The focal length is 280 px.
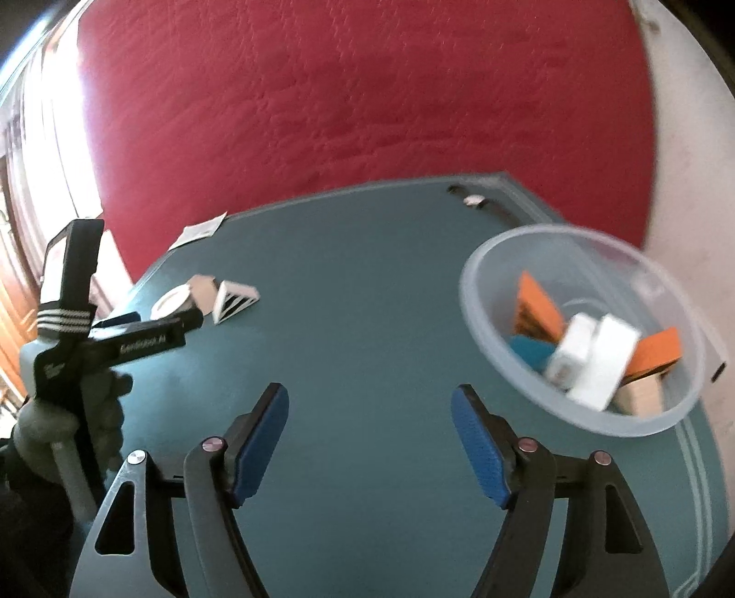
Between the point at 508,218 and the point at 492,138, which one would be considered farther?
the point at 492,138

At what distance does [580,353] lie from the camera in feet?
0.465

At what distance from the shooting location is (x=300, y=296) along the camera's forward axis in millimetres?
289

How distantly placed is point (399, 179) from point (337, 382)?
1.573 ft

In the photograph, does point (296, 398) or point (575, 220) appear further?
point (575, 220)

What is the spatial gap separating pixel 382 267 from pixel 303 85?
458mm

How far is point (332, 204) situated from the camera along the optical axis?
49.2 cm

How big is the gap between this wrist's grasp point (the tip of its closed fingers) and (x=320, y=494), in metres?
0.077

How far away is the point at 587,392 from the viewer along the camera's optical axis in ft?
0.456

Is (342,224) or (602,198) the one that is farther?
(602,198)

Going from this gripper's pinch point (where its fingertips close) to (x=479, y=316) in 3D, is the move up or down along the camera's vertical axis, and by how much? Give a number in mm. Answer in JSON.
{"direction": "up", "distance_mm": 35}

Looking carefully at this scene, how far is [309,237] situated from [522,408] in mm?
352

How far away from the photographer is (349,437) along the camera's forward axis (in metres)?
0.167

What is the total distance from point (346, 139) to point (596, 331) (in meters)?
0.555

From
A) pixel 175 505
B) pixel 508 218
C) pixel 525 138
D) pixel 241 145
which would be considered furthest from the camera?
pixel 241 145

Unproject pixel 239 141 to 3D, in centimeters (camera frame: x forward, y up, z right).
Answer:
(50.8, 38.6, -29.5)

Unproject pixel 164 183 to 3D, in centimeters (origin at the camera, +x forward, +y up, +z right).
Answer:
(56.2, 35.3, -55.9)

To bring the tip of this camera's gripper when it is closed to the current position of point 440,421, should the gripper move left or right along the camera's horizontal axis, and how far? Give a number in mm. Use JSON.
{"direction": "right", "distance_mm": 42}

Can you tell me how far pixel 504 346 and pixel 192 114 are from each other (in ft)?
2.512

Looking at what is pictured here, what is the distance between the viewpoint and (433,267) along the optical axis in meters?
0.287

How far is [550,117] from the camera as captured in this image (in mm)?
404

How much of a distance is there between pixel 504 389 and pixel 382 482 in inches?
3.85

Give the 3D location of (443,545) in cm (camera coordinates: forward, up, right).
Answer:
(10.7, -12.0, 3.8)

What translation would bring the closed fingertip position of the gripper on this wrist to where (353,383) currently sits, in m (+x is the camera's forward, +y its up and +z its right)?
(0.068, -0.013, -0.013)

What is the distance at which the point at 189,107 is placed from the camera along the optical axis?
44.0cm

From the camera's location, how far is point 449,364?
0.194 meters

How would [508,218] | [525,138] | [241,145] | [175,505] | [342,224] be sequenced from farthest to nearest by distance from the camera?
1. [241,145]
2. [525,138]
3. [342,224]
4. [508,218]
5. [175,505]
